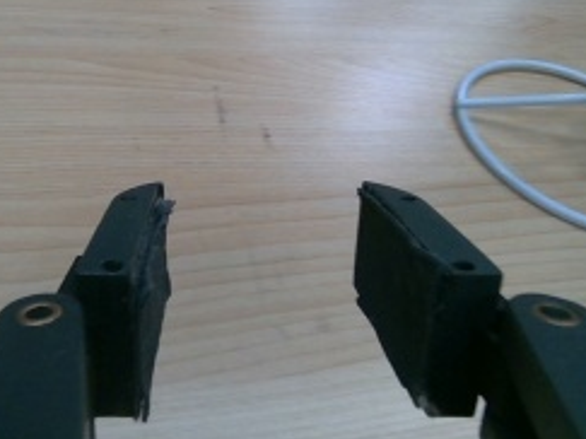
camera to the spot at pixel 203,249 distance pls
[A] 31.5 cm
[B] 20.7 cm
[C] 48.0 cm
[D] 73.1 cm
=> [B] 20.7 cm
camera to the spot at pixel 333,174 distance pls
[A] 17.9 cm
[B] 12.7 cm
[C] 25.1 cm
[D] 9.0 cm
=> [C] 25.1 cm
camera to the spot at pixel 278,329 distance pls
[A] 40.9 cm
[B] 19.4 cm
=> [B] 19.4 cm
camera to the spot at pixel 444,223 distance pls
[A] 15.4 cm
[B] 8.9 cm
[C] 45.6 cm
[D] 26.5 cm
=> [B] 8.9 cm
